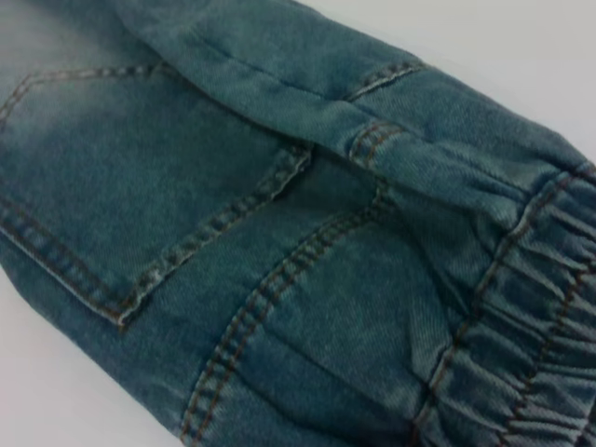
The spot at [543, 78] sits twenty-eight centimetres from the camera.
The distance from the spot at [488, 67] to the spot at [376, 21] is seven centimetres.
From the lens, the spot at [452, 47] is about twenty-nine centimetres away.
